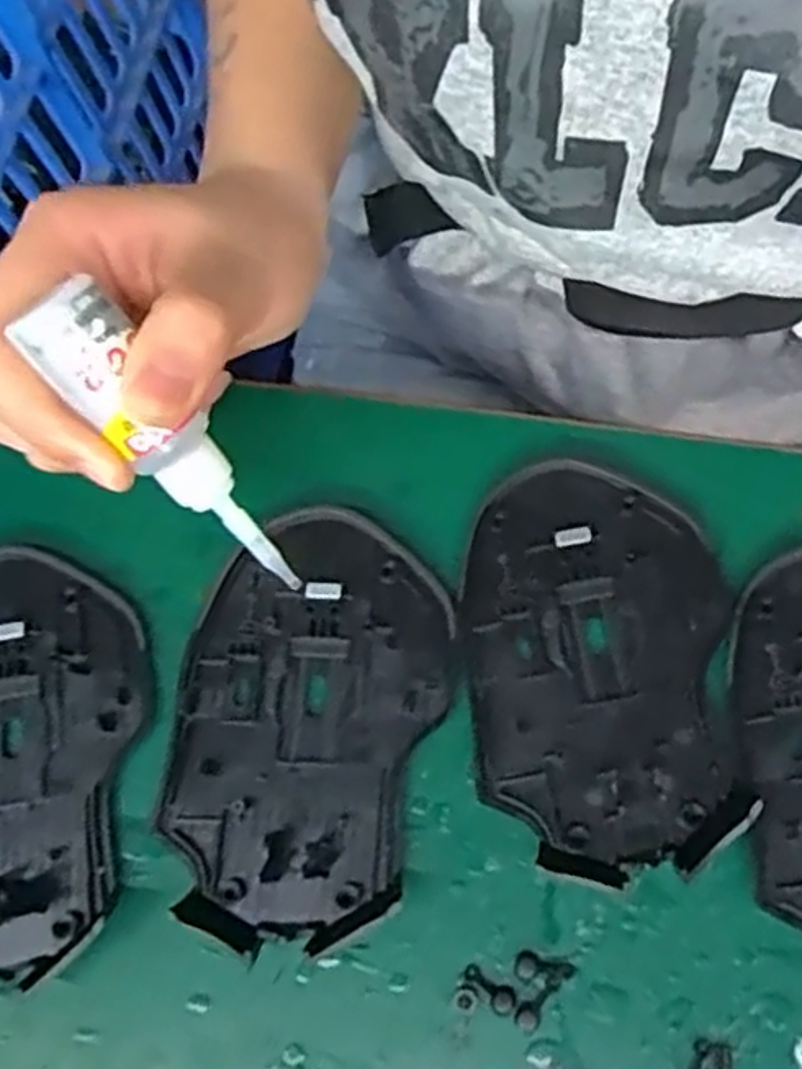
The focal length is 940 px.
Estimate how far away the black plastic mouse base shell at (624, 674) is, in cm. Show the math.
Endpoints: (562, 460), (619, 889)
True size ≈ 11.9 cm
Size in pixels = √((619 − 562)² + (889 − 460)²) = 433 px
Depth = focal length × true size ÷ size in pixels = 940 × 11.9 ÷ 433 = 25.8 cm
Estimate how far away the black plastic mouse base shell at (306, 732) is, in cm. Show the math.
Endpoints: (359, 512), (242, 954)
True size ≈ 12.5 cm
Size in pixels = √((359 − 242)² + (954 − 512)²) = 457 px
Depth = focal length × true size ÷ size in pixels = 940 × 12.5 ÷ 457 = 25.7 cm
